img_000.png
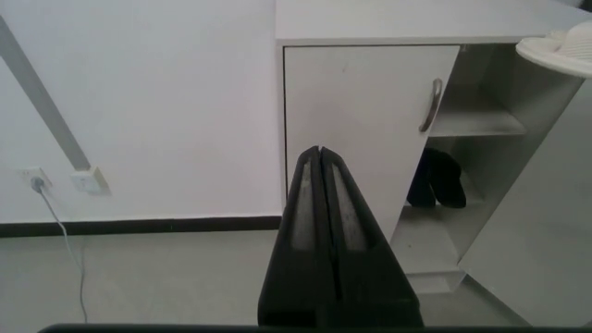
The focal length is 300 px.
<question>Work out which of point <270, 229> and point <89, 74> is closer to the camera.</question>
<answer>point <89, 74></answer>
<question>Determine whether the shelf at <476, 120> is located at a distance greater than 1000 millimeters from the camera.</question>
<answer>no</answer>
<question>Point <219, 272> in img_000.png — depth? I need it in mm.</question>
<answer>1027 millimeters</answer>
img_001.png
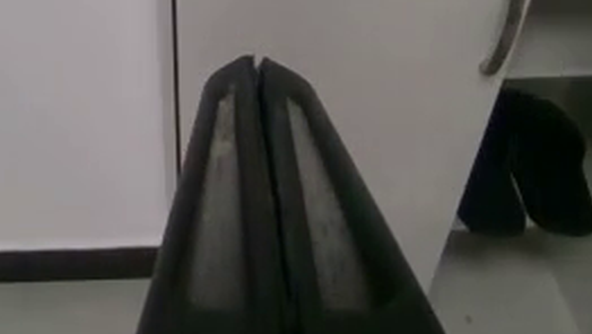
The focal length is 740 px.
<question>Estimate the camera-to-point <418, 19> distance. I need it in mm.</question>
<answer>536 millimeters</answer>
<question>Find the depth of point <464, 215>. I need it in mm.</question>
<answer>849 millimeters</answer>
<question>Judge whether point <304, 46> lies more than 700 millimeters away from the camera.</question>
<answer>no</answer>
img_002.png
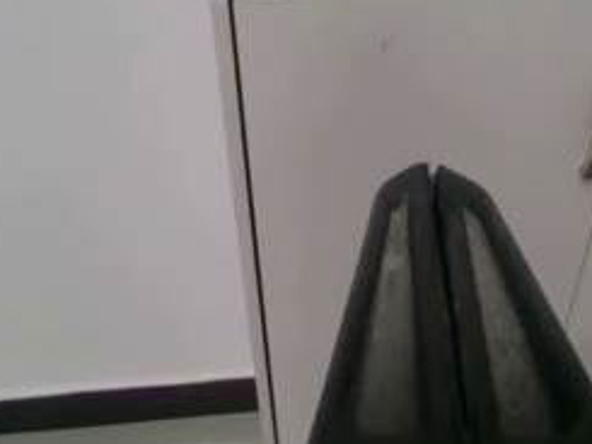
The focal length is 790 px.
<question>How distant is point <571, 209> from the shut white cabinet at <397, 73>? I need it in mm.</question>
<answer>186 millimeters</answer>
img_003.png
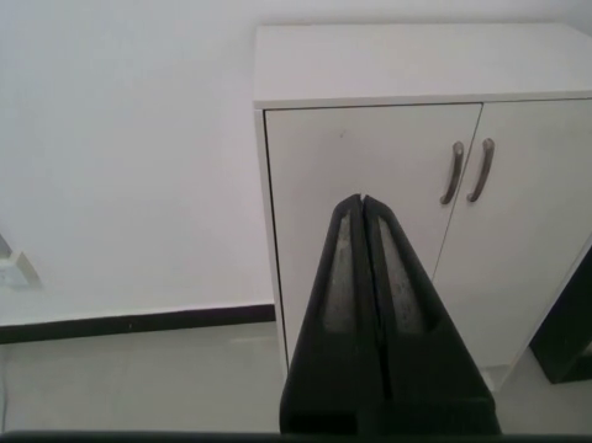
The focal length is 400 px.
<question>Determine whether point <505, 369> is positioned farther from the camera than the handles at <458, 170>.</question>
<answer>yes</answer>
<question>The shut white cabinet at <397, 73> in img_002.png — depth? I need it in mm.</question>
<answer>472 millimeters</answer>
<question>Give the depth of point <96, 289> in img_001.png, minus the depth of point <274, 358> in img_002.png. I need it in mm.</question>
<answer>515 millimeters</answer>
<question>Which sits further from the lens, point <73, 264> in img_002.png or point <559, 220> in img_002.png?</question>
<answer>point <73, 264> in img_002.png</answer>
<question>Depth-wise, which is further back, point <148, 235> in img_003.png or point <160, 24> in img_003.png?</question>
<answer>point <148, 235> in img_003.png</answer>
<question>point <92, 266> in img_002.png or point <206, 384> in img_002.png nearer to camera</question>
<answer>point <92, 266> in img_002.png</answer>
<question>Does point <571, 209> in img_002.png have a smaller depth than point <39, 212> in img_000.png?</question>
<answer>yes</answer>
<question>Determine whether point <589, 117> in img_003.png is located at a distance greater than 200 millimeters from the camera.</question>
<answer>yes</answer>
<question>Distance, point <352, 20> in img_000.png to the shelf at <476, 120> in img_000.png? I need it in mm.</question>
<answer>378 millimeters</answer>
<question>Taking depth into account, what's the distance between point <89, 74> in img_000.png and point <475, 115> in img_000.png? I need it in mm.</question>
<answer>894 millimeters</answer>
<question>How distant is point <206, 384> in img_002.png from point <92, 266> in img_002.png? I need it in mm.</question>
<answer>259 millimeters</answer>
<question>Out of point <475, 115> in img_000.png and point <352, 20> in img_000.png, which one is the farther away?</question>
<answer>point <475, 115> in img_000.png</answer>
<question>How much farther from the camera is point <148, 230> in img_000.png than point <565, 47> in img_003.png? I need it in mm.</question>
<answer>538 millimeters</answer>
